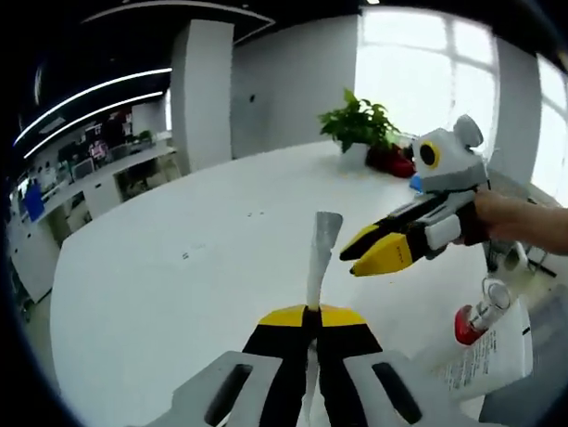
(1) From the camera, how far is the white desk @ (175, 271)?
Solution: 0.33 meters
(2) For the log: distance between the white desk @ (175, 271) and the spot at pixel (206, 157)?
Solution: 2.47 meters
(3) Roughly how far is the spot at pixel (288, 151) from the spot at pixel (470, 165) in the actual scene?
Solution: 1.17 meters
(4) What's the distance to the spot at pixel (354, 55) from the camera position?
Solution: 1.65 meters
